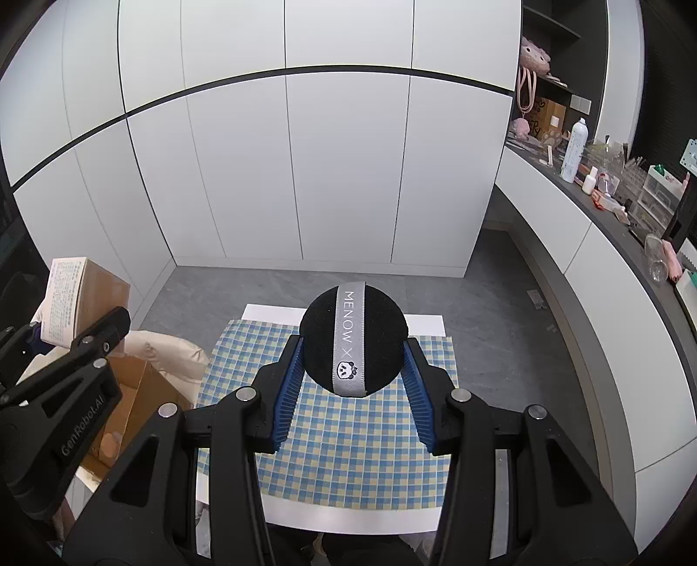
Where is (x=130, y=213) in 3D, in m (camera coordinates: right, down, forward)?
(-1.171, -0.330, 1.050)

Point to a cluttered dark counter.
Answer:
(616, 230)

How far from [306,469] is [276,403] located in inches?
19.47

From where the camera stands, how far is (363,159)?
1052 millimetres

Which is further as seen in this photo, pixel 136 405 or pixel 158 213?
pixel 158 213

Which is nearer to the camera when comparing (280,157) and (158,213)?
(280,157)

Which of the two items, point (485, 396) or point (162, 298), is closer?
point (485, 396)

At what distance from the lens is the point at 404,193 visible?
115.2cm

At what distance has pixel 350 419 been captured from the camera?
508 mm

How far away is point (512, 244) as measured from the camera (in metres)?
1.752

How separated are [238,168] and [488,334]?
1.442 metres

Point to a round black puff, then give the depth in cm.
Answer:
(352, 342), 11.4 cm

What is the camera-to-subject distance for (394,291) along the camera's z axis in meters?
1.405

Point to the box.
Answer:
(65, 301)

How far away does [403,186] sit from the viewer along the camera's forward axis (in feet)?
3.702

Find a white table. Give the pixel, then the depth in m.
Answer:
(426, 325), 0.690 m

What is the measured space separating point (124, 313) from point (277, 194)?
1.153 m

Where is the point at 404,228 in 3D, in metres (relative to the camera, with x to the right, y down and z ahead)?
(0.265, -0.228, 1.283)

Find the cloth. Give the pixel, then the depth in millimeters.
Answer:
(349, 444), 466 millimeters

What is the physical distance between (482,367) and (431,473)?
790 millimetres

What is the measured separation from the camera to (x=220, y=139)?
3.240 ft

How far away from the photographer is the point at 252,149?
3.361 feet
